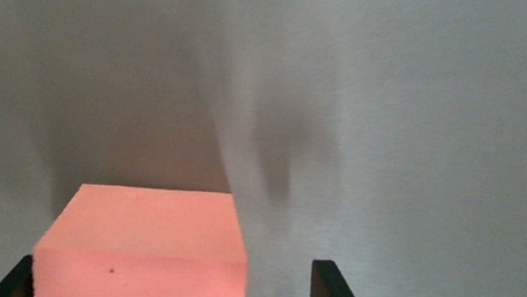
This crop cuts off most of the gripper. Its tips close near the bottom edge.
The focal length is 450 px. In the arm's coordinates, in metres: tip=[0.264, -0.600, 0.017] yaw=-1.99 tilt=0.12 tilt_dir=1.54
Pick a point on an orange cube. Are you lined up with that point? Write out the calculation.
Orange cube: pixel (142, 288)
Going straight down, the gripper lands at: (180, 282)
Error right in the picture ≈ -0.003 m
Error up in the picture ≈ 0.019 m
Picture right, in the arm's axes = (cos(yaw), sin(yaw)) = (cos(-1.99), sin(-1.99)) = (-0.407, -0.913)
Picture up, in the arm's axes = (-sin(yaw), cos(yaw)) = (0.913, -0.407)
Move = error right * picture right + error up * picture up = -0.003 * (-0.407, -0.913) + 0.019 * (0.913, -0.407) = (0.019, -0.005) m
Target = tip + move = (0.264, -0.600) + (0.019, -0.005) = (0.283, -0.605) m
Distance to move = sqrt(0.019^2 + (-0.005)^2) = 0.01965 m
Lined up (within 0.02 m)? 0.01965 < 0.02, so yes
